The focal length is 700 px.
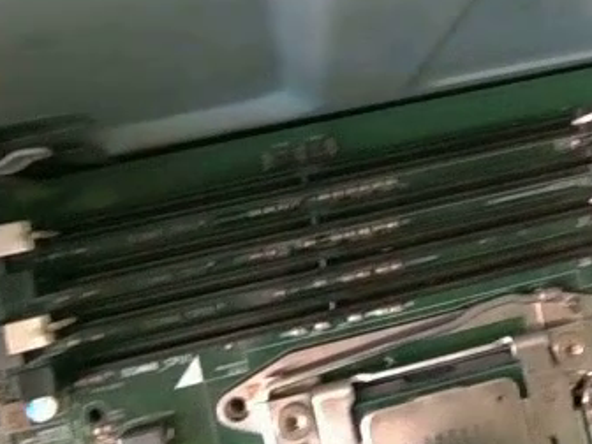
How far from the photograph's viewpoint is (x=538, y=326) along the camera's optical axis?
16.7 cm

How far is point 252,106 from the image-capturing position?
0.165 meters

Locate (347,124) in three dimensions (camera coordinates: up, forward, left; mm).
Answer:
(24, 171, -13)

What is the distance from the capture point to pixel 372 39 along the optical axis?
0.109m

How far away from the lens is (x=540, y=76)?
0.170 m

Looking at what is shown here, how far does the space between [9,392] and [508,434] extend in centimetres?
11.7

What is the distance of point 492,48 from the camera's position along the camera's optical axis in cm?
13.6

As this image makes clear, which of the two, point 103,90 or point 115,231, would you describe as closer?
point 103,90

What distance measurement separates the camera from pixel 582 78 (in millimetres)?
170

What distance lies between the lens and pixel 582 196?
0.167 meters

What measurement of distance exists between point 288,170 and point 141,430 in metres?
0.069

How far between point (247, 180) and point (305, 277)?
1.07 inches

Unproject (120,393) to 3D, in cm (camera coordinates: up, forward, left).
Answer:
(-4.0, 17.3, 4.0)

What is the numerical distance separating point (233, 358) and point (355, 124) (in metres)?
0.064

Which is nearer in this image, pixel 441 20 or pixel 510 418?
pixel 441 20

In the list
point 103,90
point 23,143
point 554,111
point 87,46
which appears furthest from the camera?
point 554,111

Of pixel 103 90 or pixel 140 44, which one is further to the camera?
pixel 103 90

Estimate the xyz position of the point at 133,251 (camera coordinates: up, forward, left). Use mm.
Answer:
(-7, 171, 37)

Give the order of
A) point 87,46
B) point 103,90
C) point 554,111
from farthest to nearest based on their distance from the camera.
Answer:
point 554,111 → point 103,90 → point 87,46

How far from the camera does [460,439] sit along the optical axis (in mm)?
164

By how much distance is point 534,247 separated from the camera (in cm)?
16.8

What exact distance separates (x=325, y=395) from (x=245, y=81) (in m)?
0.074

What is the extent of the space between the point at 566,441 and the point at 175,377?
95 millimetres
